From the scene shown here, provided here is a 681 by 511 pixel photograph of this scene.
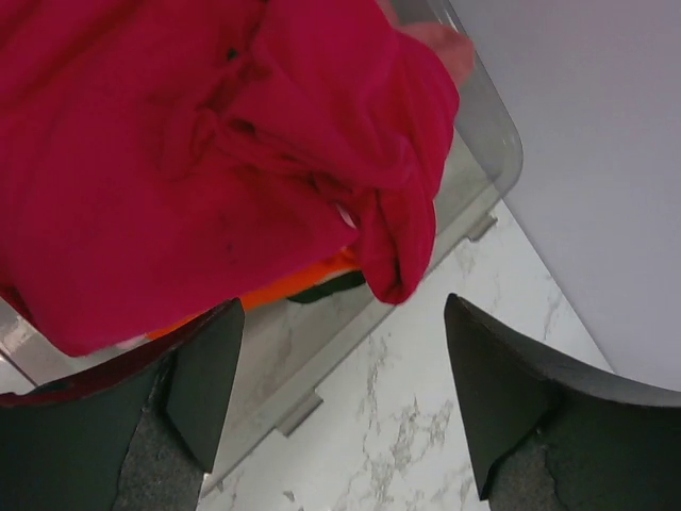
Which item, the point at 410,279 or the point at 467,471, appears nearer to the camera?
the point at 410,279

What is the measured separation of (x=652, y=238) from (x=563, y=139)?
13.4 centimetres

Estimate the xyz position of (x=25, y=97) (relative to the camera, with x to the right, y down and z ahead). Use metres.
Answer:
(-0.177, -0.088, 0.227)

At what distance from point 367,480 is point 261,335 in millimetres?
176

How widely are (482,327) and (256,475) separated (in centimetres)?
30.4

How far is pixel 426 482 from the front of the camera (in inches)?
16.74

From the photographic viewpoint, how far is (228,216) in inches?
9.31

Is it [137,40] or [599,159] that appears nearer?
[137,40]

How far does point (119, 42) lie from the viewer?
242mm

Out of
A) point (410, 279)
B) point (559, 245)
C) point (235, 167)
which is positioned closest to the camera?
point (235, 167)

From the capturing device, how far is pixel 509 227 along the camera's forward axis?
19.93 inches

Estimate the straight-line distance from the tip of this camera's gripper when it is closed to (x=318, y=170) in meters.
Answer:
0.099

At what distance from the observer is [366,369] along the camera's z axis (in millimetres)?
402

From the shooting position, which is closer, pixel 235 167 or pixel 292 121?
pixel 292 121

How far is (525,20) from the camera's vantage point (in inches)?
13.80

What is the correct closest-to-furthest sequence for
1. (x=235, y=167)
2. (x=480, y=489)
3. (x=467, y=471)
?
1. (x=480, y=489)
2. (x=235, y=167)
3. (x=467, y=471)

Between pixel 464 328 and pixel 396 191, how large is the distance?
0.386 feet

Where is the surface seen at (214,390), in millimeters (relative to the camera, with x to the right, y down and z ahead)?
(-38, 38, 118)

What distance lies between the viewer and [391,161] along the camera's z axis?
8.60 inches

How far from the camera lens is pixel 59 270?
0.775ft

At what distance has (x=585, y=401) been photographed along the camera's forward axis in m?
0.065

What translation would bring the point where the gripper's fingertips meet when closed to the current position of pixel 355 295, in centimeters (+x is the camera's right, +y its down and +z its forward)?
(1.1, 1.8, 25.2)

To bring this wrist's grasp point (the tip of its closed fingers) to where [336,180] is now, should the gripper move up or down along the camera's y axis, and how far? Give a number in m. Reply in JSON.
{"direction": "up", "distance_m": 0.060}

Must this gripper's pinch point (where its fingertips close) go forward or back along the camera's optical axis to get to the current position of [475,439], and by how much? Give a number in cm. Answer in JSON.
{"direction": "back", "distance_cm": 3.1}

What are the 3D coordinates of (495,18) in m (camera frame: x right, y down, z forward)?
(0.132, -0.211, 0.366)

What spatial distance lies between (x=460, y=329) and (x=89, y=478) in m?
0.104
